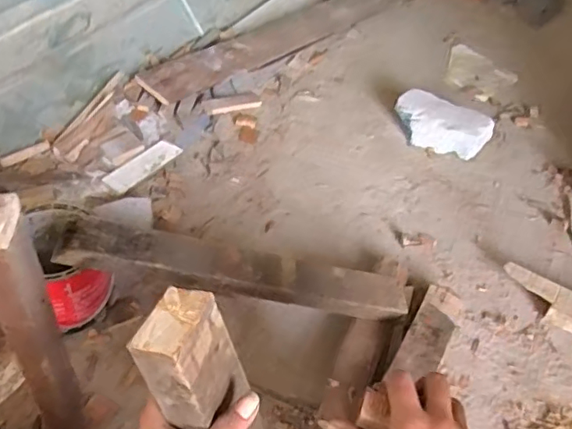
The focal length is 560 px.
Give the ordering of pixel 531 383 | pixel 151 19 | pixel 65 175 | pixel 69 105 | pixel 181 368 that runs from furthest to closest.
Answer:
1. pixel 151 19
2. pixel 69 105
3. pixel 65 175
4. pixel 531 383
5. pixel 181 368

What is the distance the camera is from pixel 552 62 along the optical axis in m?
1.593

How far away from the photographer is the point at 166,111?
4.128ft

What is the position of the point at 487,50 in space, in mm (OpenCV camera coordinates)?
(562, -460, 1604)

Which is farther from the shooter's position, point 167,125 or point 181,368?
point 167,125

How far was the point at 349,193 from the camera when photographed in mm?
1149

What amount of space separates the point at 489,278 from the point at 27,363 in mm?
793

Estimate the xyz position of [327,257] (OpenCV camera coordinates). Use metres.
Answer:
(0.074, 0.078, 1.011)

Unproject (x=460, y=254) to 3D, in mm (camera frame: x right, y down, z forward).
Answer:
(330, 76, 1081)

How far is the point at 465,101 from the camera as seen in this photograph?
141.9 cm

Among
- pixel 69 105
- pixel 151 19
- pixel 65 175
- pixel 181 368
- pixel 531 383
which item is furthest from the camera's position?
pixel 151 19

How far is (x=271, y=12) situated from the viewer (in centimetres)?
158.6

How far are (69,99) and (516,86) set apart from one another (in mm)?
1108

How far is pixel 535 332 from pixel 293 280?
438mm

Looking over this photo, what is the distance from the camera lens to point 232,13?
158.6 centimetres

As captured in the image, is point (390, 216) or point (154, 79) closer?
point (390, 216)

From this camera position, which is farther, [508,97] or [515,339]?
[508,97]

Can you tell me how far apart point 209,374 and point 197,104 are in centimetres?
95.4

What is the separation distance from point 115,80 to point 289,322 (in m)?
0.742

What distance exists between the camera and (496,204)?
1185 mm

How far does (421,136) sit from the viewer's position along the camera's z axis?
127.3 centimetres

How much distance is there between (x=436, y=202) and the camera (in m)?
1.166

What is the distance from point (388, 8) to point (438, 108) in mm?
582
